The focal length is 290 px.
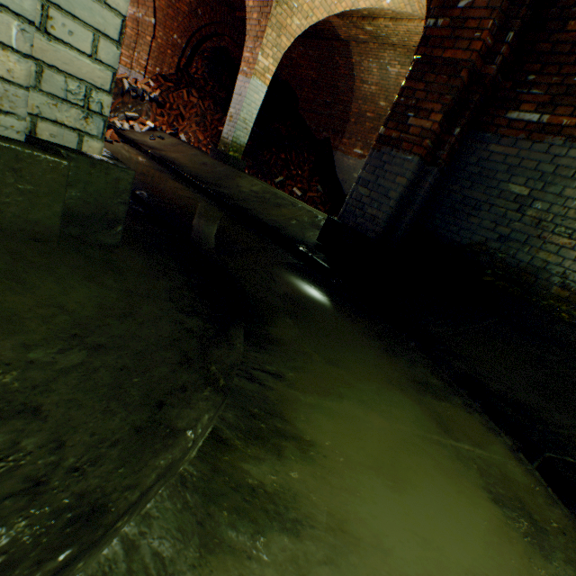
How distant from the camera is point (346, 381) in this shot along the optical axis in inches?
63.7

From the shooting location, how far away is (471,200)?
3.67 meters

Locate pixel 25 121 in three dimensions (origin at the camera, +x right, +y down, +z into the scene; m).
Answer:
(-0.90, -0.57, 0.99)

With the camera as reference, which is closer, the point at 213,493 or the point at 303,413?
the point at 213,493

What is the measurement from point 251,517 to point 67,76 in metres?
1.67

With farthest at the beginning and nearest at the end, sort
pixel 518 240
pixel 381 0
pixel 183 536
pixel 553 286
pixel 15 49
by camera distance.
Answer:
pixel 381 0 > pixel 518 240 > pixel 553 286 > pixel 15 49 > pixel 183 536

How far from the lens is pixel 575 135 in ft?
9.78

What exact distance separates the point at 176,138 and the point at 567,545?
32.4 ft

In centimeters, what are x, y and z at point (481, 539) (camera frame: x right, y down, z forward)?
(71, 92, 106)

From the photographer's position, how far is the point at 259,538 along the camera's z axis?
768 millimetres

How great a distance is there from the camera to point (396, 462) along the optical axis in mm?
1223

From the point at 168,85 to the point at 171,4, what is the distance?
209cm

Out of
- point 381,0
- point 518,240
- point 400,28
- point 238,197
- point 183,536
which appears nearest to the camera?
point 183,536

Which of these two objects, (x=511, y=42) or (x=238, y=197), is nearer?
(x=511, y=42)

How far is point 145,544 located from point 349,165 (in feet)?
36.1

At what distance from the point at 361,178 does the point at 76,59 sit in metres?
3.39

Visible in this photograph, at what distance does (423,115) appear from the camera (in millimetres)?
3412

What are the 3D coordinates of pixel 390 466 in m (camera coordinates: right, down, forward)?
(0.42, 0.74, 1.19)

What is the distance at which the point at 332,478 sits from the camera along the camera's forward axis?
102cm

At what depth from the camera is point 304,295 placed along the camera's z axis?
101 inches

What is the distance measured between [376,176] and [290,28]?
181 inches

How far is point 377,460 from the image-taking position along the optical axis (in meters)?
1.19

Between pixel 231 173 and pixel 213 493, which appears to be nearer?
pixel 213 493
